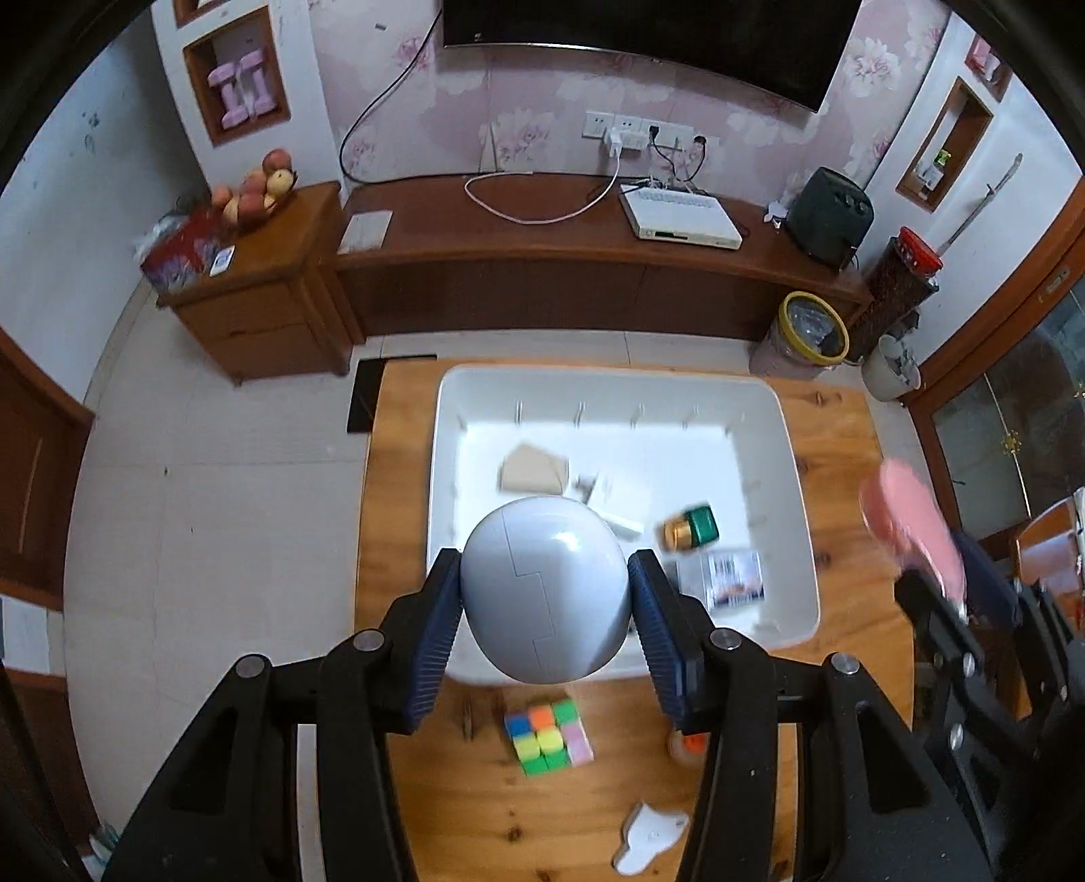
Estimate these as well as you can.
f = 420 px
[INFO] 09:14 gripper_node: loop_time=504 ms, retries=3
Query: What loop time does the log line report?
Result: 504 ms
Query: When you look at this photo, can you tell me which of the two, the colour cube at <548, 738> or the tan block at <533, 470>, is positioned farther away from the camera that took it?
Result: The tan block.
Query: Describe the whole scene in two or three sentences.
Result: A black gripper holds a pale, rounded object above a wooden table with a large white tray on it. Several small items lie in the tray, and a colourful puzzle cube sits on the table nearby. Behind the table are a long brown cabinet, a wall-mounted TV and floral wallpaper.
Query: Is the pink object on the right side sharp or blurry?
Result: Blurry
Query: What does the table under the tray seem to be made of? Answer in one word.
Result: Wood
